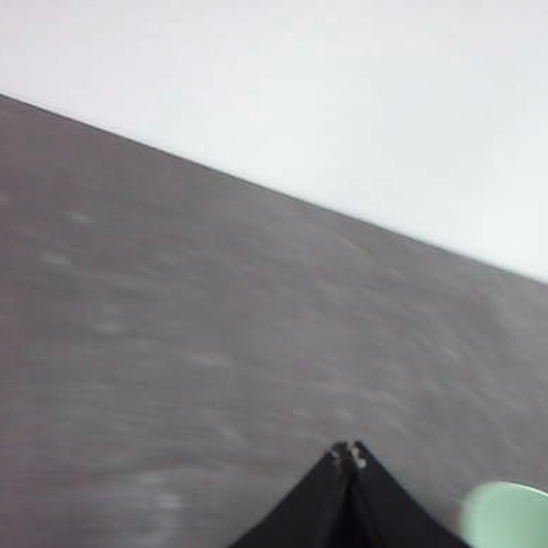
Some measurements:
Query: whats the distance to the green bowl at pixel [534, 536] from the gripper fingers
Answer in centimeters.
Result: 30.5 cm.
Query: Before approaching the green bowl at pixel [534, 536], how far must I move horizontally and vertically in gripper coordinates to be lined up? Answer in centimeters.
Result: Right by 11.7 cm / down by 18.5 cm.
